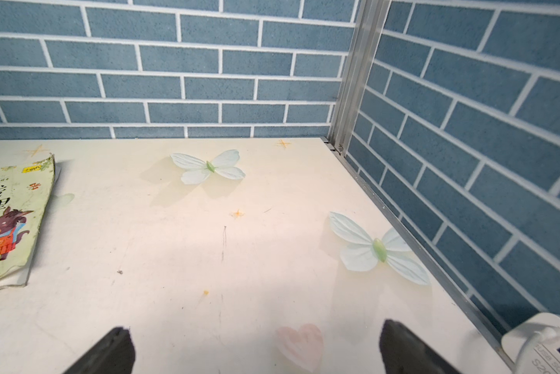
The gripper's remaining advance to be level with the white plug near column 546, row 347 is 71 millimetres.
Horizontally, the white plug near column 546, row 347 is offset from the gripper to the right.
